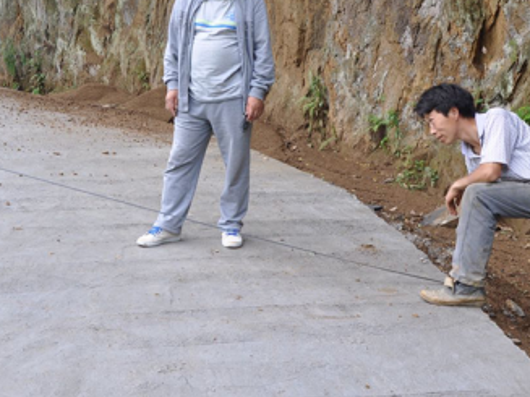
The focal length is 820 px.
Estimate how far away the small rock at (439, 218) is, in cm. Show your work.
Edge pixels: (422, 218), (458, 221)
Physical size ≈ 26.6 cm
Size in pixels = √((458 - 422)² + (221 - 218)²) = 36 px
Depth = focal length · physical size / size in pixels = 820 · 26.6 / 36 = 605.9 cm
